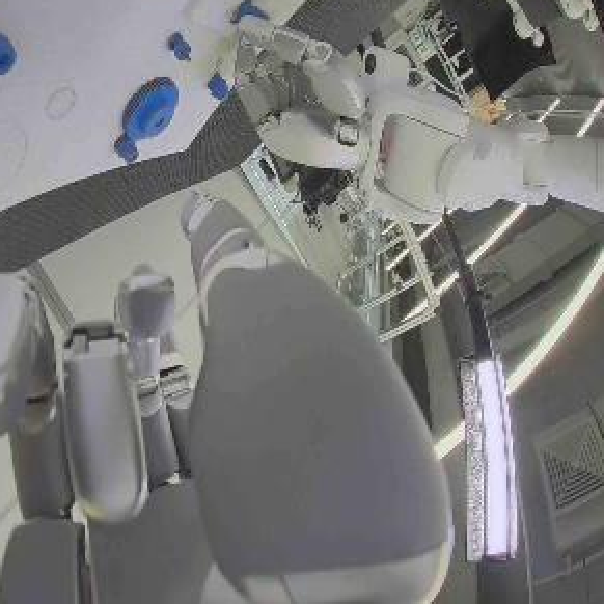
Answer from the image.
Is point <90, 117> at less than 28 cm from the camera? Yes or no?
yes
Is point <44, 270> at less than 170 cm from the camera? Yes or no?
yes
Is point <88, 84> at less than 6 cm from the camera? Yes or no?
no
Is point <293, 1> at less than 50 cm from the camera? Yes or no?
yes
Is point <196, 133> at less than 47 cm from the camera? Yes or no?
yes
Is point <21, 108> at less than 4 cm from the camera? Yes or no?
no
